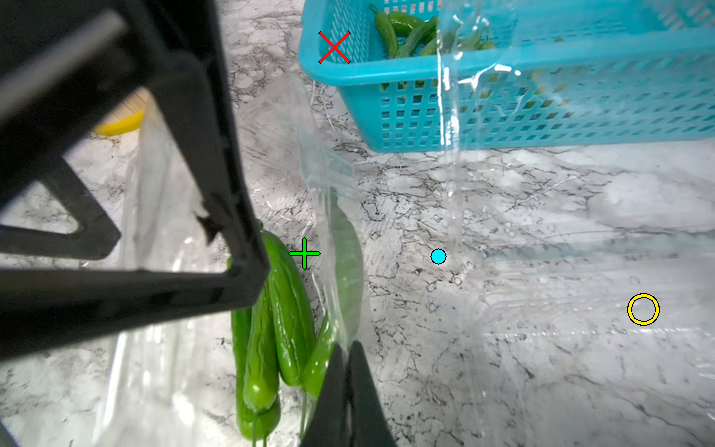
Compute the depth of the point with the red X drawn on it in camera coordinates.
18.9 centimeters.

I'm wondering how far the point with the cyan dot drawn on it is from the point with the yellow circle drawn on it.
12.9 centimeters.

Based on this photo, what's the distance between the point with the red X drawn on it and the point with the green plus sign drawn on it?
15.4 centimeters.

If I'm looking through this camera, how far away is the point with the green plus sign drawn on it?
21.8 centimeters.

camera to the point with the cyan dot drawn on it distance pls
20.0 centimeters.

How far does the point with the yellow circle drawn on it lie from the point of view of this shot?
16.3 centimeters.

